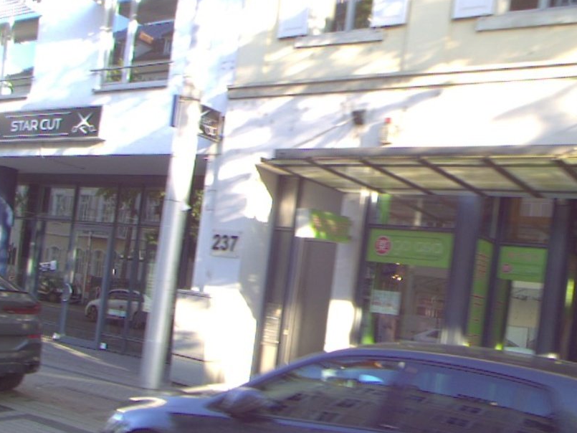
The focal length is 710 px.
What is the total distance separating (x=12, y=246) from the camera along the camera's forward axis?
56.5ft

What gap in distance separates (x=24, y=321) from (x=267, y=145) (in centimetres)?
437

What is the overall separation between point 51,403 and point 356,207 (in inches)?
182

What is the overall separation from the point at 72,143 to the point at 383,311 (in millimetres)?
7517

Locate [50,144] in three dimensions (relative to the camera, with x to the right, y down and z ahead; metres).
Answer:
(-4.53, -1.28, 14.68)

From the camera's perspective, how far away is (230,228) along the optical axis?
1132 cm

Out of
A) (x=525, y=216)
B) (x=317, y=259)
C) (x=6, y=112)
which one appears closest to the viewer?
(x=525, y=216)

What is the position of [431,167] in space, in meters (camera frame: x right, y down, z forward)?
(1.54, -0.50, 7.56)

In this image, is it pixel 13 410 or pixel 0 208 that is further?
pixel 0 208

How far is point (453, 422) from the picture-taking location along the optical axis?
3.63 meters

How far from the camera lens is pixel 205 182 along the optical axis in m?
14.0

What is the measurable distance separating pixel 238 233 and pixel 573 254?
16.5 ft

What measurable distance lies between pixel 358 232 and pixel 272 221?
220 centimetres

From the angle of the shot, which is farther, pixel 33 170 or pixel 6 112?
pixel 33 170

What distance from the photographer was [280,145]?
1100cm

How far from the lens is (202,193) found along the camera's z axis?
11.8 meters

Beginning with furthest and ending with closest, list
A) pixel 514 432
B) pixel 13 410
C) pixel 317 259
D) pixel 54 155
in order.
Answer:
pixel 54 155, pixel 317 259, pixel 13 410, pixel 514 432

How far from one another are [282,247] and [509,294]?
388cm

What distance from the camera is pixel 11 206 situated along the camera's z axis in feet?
56.4

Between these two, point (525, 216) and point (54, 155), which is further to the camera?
point (54, 155)

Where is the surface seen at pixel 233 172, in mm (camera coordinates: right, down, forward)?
(-832, -641, 11498)

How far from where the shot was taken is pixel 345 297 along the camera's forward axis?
977cm

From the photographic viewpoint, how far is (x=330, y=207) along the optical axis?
433 inches
